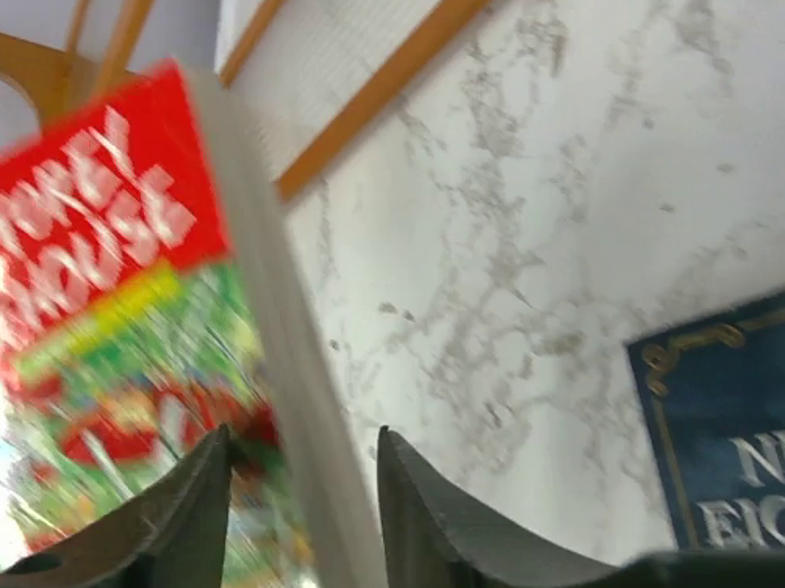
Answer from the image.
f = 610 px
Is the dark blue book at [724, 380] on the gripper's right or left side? Right for the dark blue book at [724, 380].
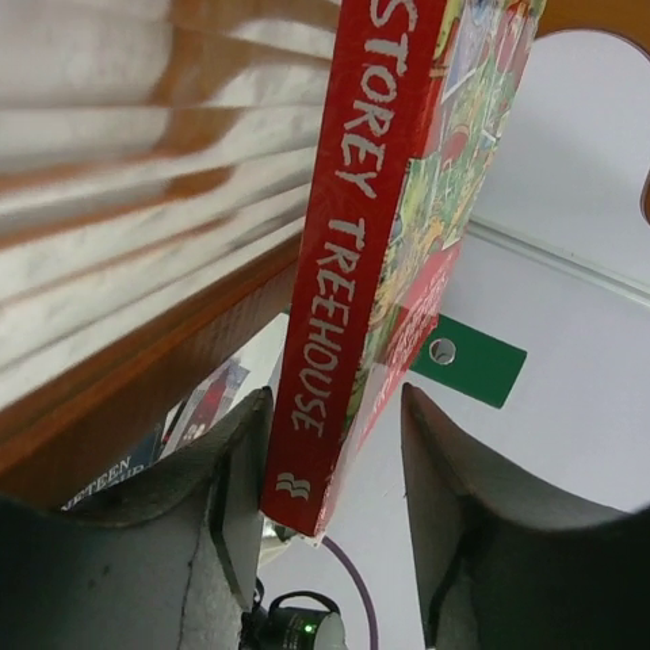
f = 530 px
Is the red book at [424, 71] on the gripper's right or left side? Right for the red book at [424, 71].
